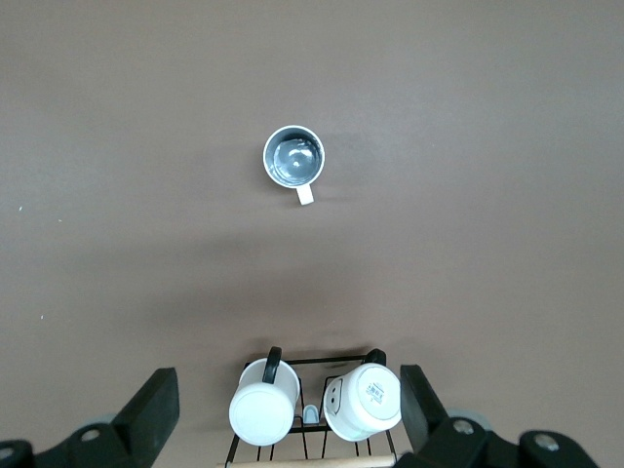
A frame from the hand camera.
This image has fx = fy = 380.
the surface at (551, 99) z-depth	22.8 inches.
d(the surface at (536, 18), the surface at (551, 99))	4.8 inches.
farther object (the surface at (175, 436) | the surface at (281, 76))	The surface at (175, 436).
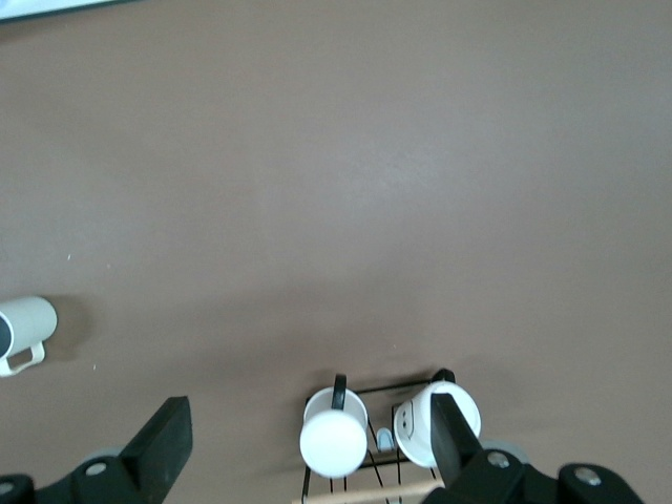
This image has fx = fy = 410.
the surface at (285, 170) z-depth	25.0 inches.
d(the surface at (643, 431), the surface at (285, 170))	28.5 inches.
